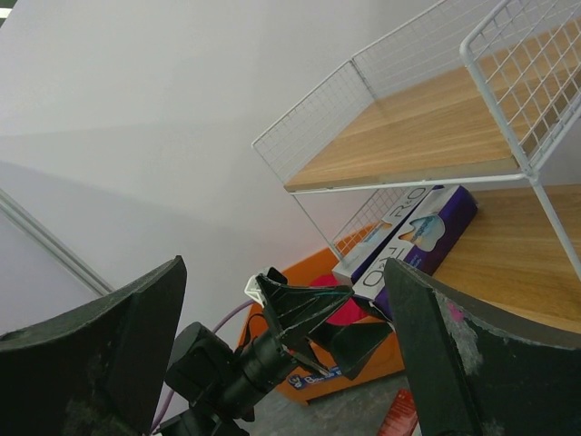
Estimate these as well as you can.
The scene depth at the surface at x=417, y=148 is 0.280 m.
Measured from the camera, the closer of the surface at x=38, y=336 and the surface at x=231, y=250 is the surface at x=38, y=336.
The surface at x=52, y=105 appears at a camera distance of 0.748 m.
The straight-line distance between the surface at x=556, y=343 and the surface at x=340, y=74 is 0.490 m.
A string stretched from the surface at x=38, y=336 to the surface at x=162, y=273 would measure 0.053 m.
The estimated depth of the surface at x=162, y=273 from the camera is 0.125 m.
From the camera's viewpoint, the closer of the surface at x=556, y=343 and the surface at x=340, y=74 is the surface at x=556, y=343.
Measured in 3D, the distance from the surface at x=52, y=105 to the surface at x=231, y=250 is 0.499 m.
